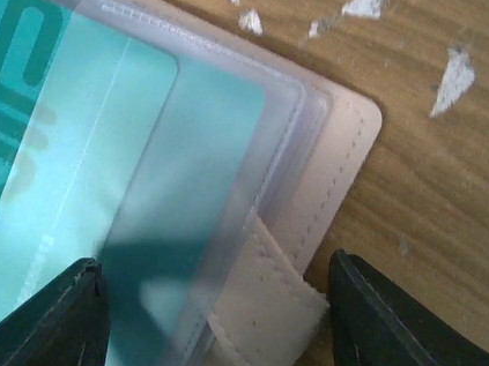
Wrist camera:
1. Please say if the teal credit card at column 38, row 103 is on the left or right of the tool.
left
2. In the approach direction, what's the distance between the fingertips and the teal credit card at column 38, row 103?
~1.8 cm
